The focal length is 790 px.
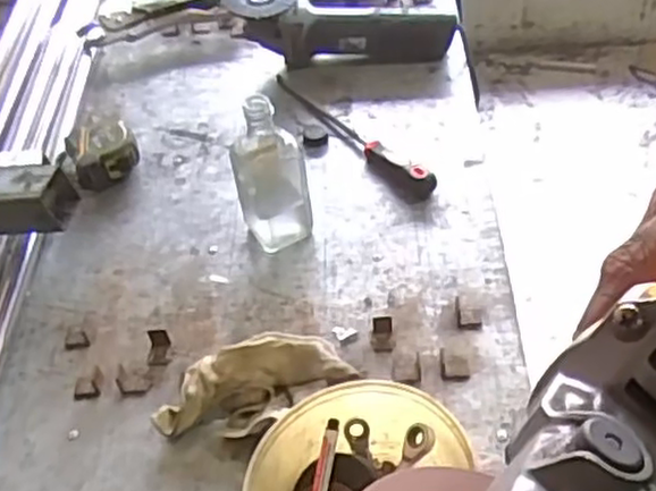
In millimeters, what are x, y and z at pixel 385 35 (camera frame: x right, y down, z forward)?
(76, -274, 1025)

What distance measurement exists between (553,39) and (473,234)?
65.97 inches

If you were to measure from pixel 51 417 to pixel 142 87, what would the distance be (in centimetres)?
49.3

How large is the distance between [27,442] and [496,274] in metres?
0.470

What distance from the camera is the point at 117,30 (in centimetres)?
109.6

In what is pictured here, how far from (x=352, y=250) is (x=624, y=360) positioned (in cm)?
64.9

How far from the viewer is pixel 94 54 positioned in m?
1.109

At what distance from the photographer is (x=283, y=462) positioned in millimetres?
599

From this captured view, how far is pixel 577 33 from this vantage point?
229.6cm

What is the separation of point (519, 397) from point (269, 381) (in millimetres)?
227

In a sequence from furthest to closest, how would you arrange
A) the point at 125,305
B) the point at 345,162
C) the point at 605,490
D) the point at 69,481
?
the point at 345,162 → the point at 125,305 → the point at 69,481 → the point at 605,490

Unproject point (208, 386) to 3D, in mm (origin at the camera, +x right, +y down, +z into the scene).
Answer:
(-104, 123, 696)

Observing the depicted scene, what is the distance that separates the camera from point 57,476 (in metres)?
0.692

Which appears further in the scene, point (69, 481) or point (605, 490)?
point (69, 481)

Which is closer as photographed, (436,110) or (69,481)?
(69,481)

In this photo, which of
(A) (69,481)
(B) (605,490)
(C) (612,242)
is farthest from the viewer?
(C) (612,242)

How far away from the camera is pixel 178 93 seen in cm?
104.7

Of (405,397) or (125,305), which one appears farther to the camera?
(125,305)

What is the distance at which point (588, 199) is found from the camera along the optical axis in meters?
2.063

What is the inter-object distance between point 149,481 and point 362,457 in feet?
0.648

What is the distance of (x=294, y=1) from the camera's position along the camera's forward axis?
3.310ft

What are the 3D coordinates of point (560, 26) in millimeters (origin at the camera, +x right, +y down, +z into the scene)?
(689, -648, 2299)

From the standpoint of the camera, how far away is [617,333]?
0.195m
